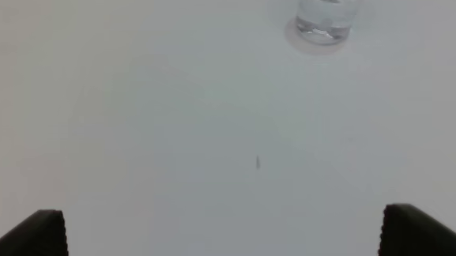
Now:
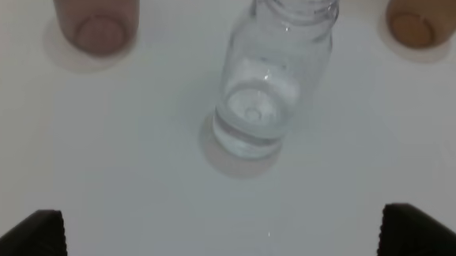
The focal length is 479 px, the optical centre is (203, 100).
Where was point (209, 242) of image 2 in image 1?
[289, 87]
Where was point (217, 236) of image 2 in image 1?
[294, 84]
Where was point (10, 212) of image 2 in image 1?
[158, 62]
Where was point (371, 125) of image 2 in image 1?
[416, 29]
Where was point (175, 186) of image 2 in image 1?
[265, 56]
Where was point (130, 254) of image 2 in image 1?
[234, 89]
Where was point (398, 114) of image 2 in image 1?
[438, 24]
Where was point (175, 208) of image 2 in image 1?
[265, 67]
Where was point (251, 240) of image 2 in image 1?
[319, 88]
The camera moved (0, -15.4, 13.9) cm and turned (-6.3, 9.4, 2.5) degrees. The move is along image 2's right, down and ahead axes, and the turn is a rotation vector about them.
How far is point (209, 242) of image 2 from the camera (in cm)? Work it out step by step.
Same point in image 1: (289, 87)
Lens distortion: small
With the camera's turn undone = (289, 87) rotated by (6.3, -9.4, -2.5) degrees = (208, 32)
Shift in y = 32 - 242 = -210 px
Pixels from centre = 32 - 100 = -68 px
Depth = (focal length * move down - pixels from centre * move ahead) / shift = (479 * (-15.4) - (-68) * 13.9) / (-210) = (-7376.6 - (-945.2)) / (-210) = -6431.4 / (-210) = 30.6 cm
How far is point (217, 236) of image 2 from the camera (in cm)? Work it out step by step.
Same point in image 1: (294, 84)
Lens distortion: small
With the camera's turn undone = (294, 84) rotated by (6.3, -9.4, -2.5) degrees = (213, 29)
Shift in y = 29 - 236 = -207 px
Pixels from centre = 29 - 100 = -71 px
Depth = (focal length * move down - pixels from centre * move ahead) / shift = (479 * (-15.4) - (-71) * 13.9) / (-207) = (-7376.6 - (-986.9)) / (-207) = -6389.7 / (-207) = 30.9 cm
